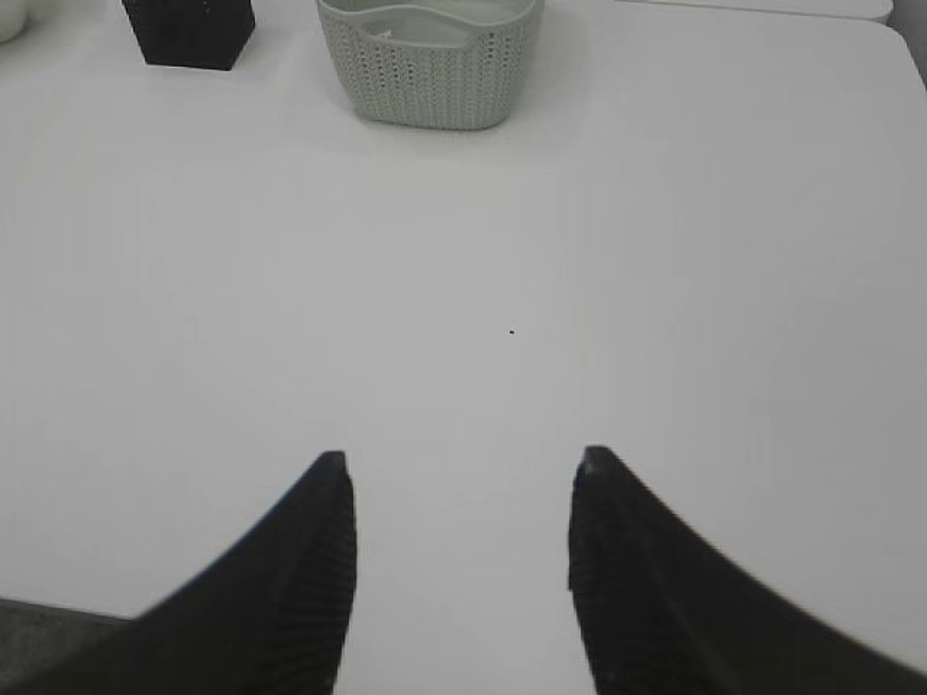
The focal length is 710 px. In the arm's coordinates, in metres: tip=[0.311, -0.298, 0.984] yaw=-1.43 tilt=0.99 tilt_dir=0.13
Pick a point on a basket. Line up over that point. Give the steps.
Basket: at (428, 58)
Where the gripper would land: (444, 657)
Gap right in the picture ≈ -0.008 m
Gap up in the picture ≈ 0.354 m
Picture right, in the arm's axes = (cos(yaw), sin(yaw)) = (cos(-1.43), sin(-1.43)) = (0.140, -0.990)
Picture up, in the arm's axes = (-sin(yaw), cos(yaw)) = (0.990, 0.140)
Move = gap right × picture right + gap up × picture up = -0.008 × (0.140, -0.990) + 0.354 × (0.990, 0.140) = (0.349, 0.057) m
New position = tip + move = (0.311, -0.298) + (0.349, 0.057) = (0.660, -0.241) m
Length of the move = √(0.349² + 0.057²) = 0.354 m
Already lined up (within 0.02 m)? 0.354 ≥ 0.02, so no
